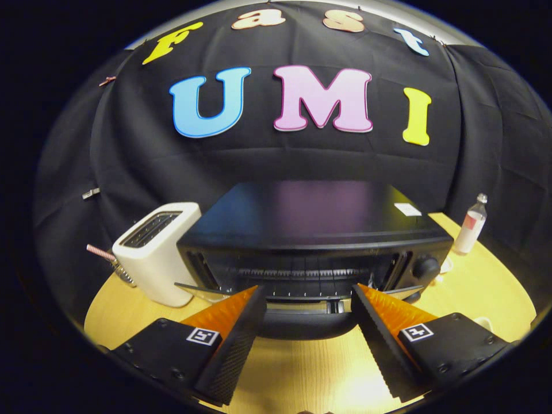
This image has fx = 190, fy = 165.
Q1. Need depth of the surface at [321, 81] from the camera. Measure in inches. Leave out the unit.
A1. 20.3

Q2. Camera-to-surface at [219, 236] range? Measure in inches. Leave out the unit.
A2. 7.7

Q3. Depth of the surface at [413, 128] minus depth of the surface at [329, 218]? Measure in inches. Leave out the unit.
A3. 14.1

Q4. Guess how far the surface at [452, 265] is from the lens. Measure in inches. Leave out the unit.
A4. 11.1

